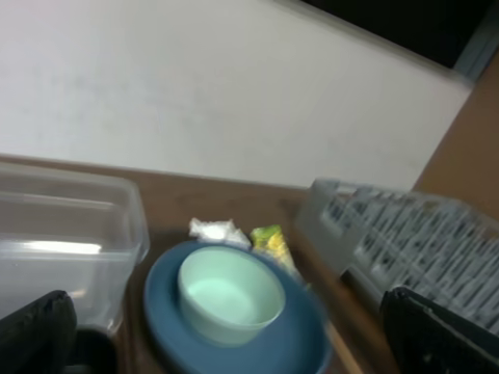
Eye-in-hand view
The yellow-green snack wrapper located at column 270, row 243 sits 43.7 cm from the gripper's fingertips.
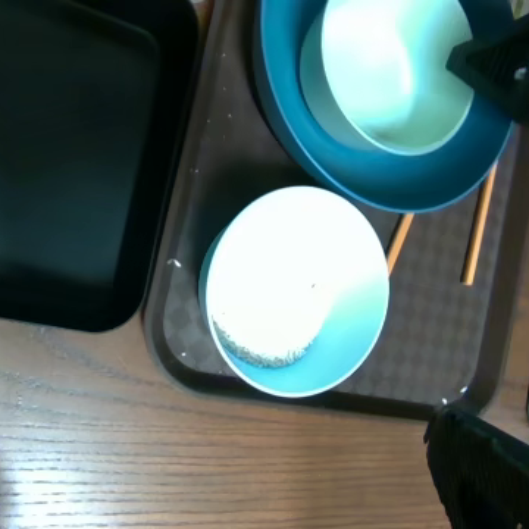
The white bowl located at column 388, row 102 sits 30.4 cm from the gripper's fingertips.
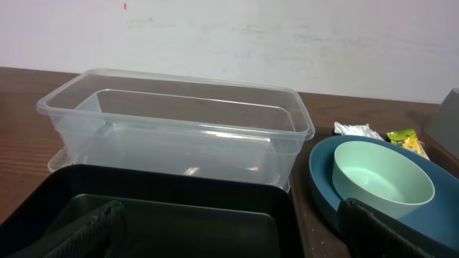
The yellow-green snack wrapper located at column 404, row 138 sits 44.8 cm from the gripper's fingertips.
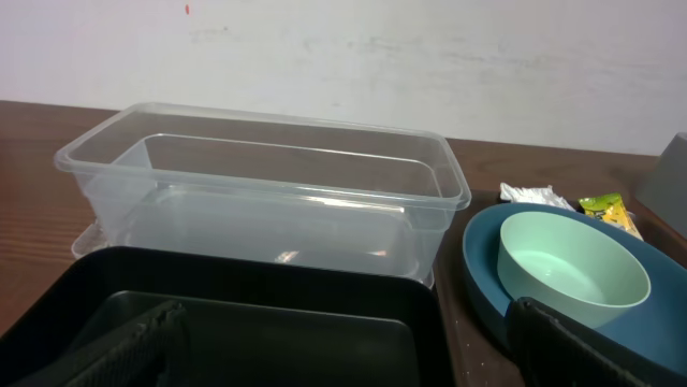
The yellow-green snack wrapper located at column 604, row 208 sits 44.8 cm from the gripper's fingertips.
